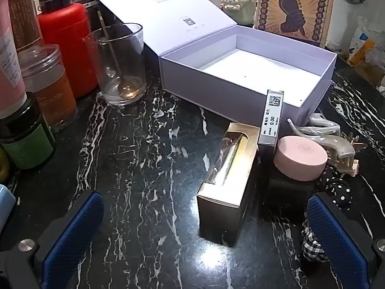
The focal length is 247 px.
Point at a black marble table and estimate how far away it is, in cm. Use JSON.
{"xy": [144, 161], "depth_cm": 27.7}
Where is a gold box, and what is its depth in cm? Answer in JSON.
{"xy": [227, 177], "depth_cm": 20.4}
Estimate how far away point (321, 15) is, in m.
0.416
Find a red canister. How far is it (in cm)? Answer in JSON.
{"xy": [65, 46], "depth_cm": 32.1}
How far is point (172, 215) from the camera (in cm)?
22.2
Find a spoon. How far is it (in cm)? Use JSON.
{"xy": [129, 88], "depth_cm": 35.1}
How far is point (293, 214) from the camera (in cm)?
21.8
